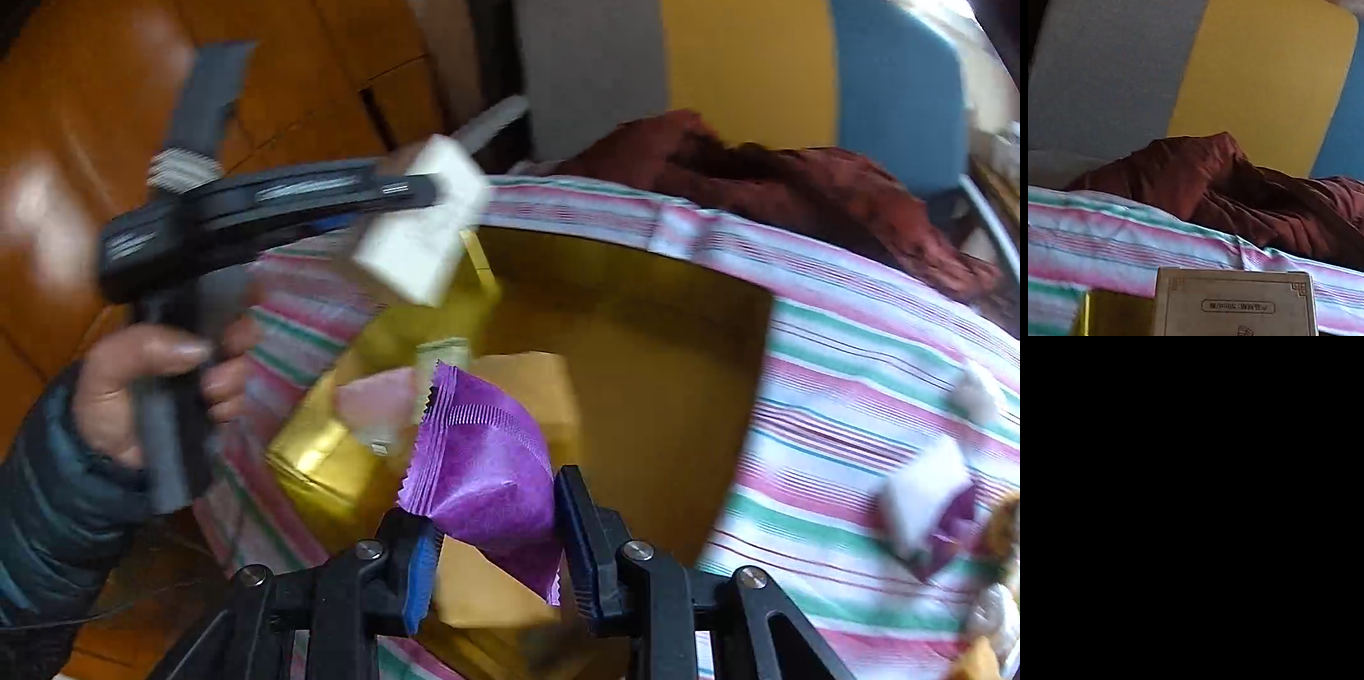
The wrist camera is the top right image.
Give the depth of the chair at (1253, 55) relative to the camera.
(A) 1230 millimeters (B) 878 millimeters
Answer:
(B) 878 millimeters
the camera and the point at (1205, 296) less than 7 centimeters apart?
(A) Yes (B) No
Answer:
(B) No
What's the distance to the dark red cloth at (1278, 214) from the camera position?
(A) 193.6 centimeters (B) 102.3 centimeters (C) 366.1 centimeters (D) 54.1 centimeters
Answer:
(D) 54.1 centimeters
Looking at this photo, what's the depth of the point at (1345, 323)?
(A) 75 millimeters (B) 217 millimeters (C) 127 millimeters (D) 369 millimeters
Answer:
(D) 369 millimeters
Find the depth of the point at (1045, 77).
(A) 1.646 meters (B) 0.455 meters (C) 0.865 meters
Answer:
(C) 0.865 meters
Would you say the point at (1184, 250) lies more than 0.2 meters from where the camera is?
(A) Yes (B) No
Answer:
(A) Yes
